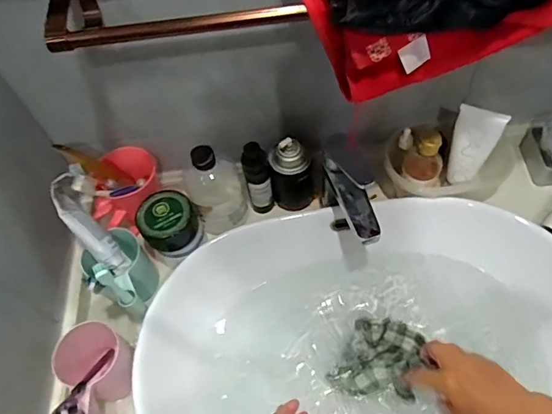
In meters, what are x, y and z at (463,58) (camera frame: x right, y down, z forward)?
(0.176, -0.139, 0.427)

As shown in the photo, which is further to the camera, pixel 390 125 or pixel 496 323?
pixel 390 125

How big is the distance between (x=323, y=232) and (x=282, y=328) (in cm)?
16.0

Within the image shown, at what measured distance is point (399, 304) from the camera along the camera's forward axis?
0.680 m

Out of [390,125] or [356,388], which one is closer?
[356,388]

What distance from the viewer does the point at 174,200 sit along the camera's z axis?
64.1 centimetres

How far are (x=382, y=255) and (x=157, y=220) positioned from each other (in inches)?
13.24

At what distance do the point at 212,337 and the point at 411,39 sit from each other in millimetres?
449

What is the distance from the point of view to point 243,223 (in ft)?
2.360

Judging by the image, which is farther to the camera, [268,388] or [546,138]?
[546,138]

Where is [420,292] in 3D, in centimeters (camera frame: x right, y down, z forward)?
(21.4, 12.7, 67.7)

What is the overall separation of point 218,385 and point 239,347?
0.058m

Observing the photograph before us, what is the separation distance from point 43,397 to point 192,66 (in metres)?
0.439

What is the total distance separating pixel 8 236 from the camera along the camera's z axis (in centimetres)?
55.3

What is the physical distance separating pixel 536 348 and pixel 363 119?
1.308ft

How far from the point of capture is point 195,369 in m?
0.606

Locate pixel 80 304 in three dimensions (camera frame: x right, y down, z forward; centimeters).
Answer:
(-27.3, 13.6, 65.8)

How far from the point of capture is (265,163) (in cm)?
64.6

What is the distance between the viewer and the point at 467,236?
65.6cm

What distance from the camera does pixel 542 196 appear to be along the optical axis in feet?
2.362

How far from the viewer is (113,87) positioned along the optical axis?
58.6 cm
